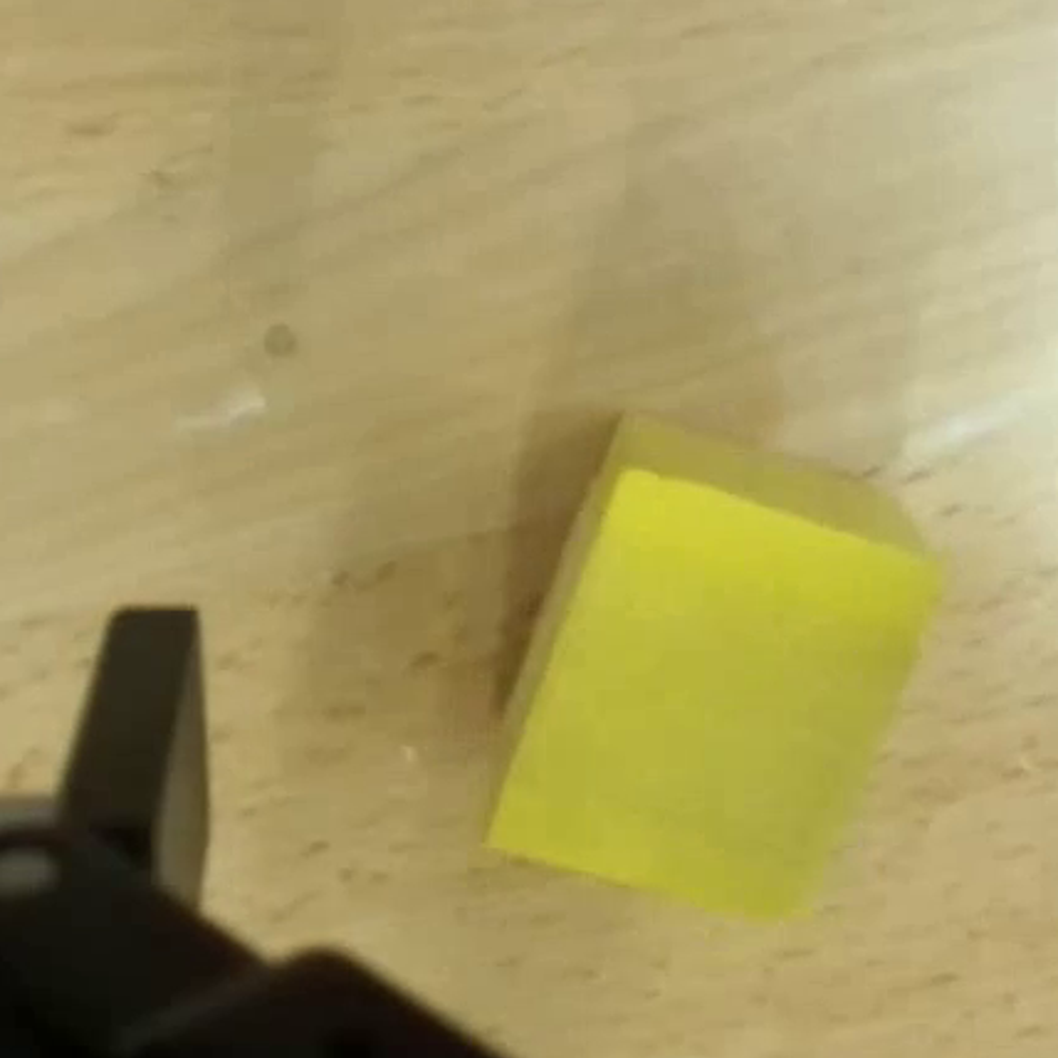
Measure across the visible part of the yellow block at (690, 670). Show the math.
Physical size ≈ 3.6 cm
Opposite edges: (541, 615), (877, 739)
Size in the image = √((877 - 541)² + (739 - 615)²) = 358 px
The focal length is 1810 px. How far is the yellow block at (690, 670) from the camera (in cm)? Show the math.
Depth = focal length × physical size / size in the image = 1810 × 3.6 / 358 = 18.2 cm
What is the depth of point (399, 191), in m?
0.200
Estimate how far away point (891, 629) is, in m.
0.181
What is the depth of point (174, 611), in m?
0.152
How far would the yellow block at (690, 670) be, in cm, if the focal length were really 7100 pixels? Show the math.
Depth = focal length × physical size / size in the image = 7100 × 3.6 / 358 = 71.4 cm
